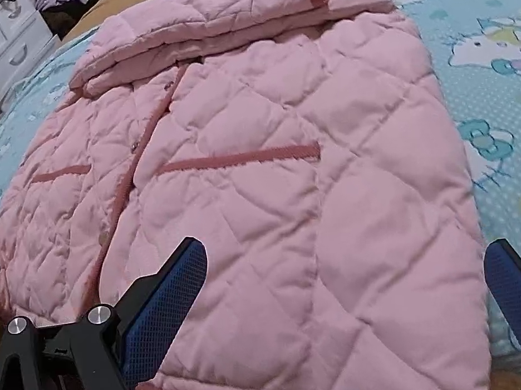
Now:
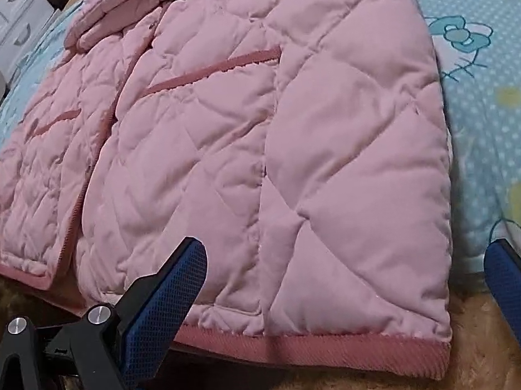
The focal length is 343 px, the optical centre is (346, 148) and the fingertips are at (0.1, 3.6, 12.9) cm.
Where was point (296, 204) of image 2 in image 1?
[355, 310]
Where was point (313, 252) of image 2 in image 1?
[378, 355]
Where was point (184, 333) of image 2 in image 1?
out of view
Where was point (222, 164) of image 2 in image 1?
[273, 264]
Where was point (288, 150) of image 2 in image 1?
[343, 258]
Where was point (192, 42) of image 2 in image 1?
[220, 119]
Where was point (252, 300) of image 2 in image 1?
[306, 389]
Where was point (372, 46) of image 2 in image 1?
[416, 159]
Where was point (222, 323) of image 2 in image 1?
out of view
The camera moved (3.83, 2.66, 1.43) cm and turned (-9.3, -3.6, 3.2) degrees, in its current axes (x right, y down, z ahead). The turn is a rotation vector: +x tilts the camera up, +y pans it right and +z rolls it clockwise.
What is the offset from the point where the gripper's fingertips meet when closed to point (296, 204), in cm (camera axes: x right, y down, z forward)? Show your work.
Match in image 1: (355, 310)
Lens distortion: noticeable, but triangulation still works here
Corrected for the turn = (355, 310) rotated by (9.3, 3.6, -3.2) degrees = (383, 245)
Parallax in x = 383 - 296 = 87 px
Pixels from centre = 383 - 346 = 37 px
Depth = (focal length * move right - pixels from centre * move ahead) / parallax = (343 * 3.83 - 37 * 1.43) / 87 = (1313.69 - 52.91) / 87 = 1260.78 / 87 = 14.5 cm
Right of the camera = (x - centre x) * depth / focal length = (296 - 346) * 14.5 / 343 = -2.1 cm
Down from the camera = (y - centre y) * depth / focal length = (204 - 148) * 14.5 / 343 = 2.4 cm
Offset = (right, down, depth) - fingertips = (-2.1, 2.4, 14.5) - (0.1, 3.6, 12.9) = (-2.2, -1.2, 1.6) cm
If I closed now, would that point be between the fingertips? no
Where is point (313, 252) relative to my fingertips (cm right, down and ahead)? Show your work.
Match in image 1: (378, 355)
Lens distortion: noticeable, but triangulation still works here
Corrected for the turn = (378, 355) rotated by (9.3, 3.6, -3.2) degrees = (406, 284)
Parallax in x = 406 - 313 = 93 px
Pixels from centre = 406 - 346 = 60 px
Depth = (focal length * move right - pixels from centre * move ahead) / parallax = (343 * 3.83 - 60 * 1.43) / 93 = (1313.69 - 85.8) / 93 = 1227.89 / 93 = 13.2 cm
Right of the camera = (x - centre x) * depth / focal length = (313 - 346) * 13.2 / 343 = -1.3 cm
Down from the camera = (y - centre y) * depth / focal length = (252 - 148) * 13.2 / 343 = 4.0 cm
Offset = (right, down, depth) - fingertips = (-1.3, 4.0, 13.2) - (0.1, 3.6, 12.9) = (-1.4, 0.4, 0.3) cm
If I closed now, would that point be between the fingertips? yes
